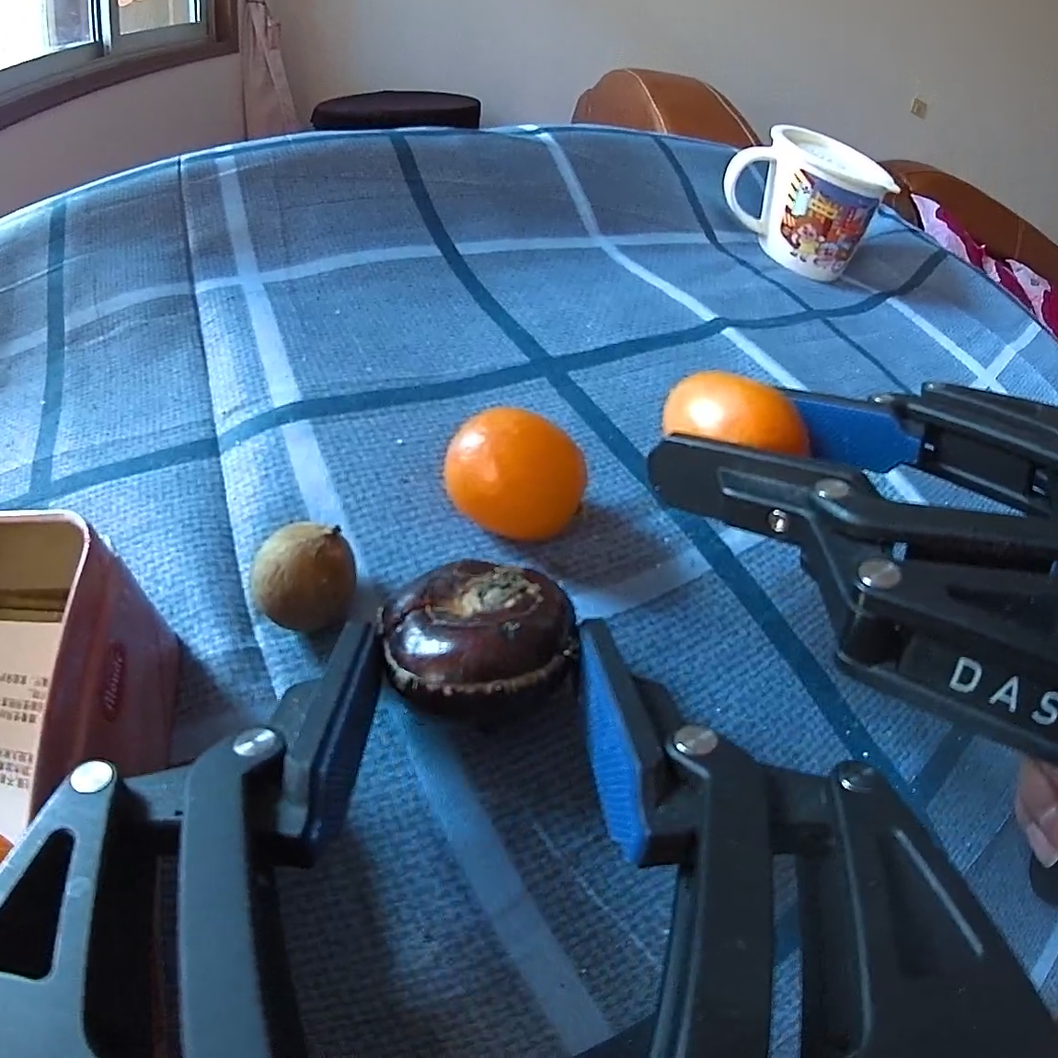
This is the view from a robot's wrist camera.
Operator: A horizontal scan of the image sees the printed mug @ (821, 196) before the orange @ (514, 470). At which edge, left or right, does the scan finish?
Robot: left
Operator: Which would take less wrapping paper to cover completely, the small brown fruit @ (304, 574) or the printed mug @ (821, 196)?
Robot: the small brown fruit
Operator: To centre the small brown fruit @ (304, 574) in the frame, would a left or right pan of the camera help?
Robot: left
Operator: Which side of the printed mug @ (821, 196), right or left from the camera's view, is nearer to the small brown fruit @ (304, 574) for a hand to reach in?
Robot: left
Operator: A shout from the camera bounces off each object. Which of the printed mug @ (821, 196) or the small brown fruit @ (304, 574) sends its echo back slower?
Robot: the printed mug
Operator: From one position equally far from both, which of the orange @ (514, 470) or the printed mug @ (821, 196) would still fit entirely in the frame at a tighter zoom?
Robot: the orange
